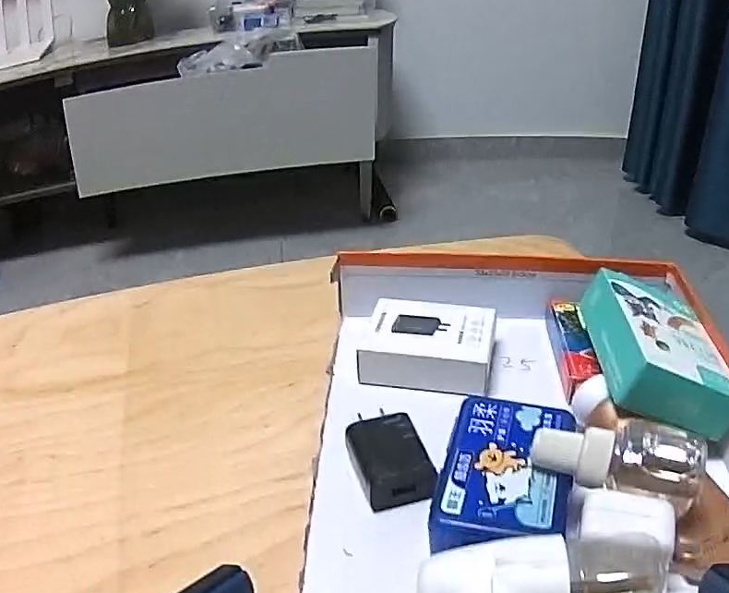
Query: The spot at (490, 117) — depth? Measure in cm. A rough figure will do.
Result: 184 centimetres
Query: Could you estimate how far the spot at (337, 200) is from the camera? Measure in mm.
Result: 1658 millimetres
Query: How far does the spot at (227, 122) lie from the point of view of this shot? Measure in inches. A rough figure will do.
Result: 51 inches
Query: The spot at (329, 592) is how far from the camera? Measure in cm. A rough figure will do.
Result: 28 centimetres
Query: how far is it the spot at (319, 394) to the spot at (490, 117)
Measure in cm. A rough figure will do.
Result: 158 centimetres
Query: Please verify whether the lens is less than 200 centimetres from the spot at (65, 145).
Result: Yes
